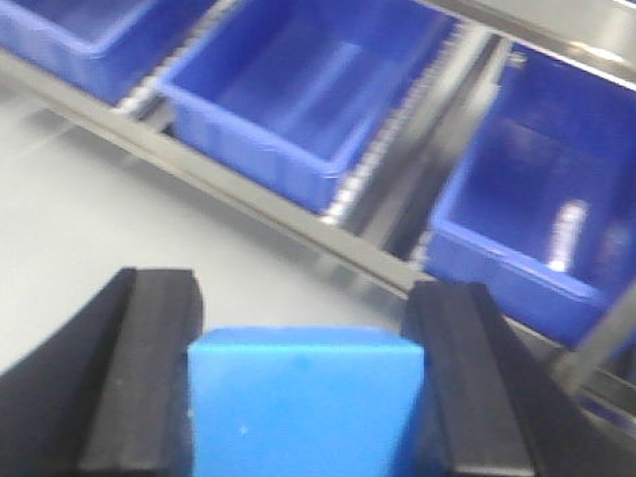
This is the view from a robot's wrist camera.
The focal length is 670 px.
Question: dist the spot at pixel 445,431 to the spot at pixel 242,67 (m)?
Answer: about 1.302 m

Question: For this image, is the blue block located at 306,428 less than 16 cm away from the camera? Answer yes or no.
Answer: yes

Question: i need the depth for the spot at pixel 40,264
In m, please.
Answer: about 1.197 m

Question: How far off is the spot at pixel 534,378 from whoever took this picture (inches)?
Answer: about 3.9 in

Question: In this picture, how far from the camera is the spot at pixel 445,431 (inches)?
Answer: about 3.5 in

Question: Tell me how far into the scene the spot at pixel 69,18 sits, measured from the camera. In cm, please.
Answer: about 132.6 cm

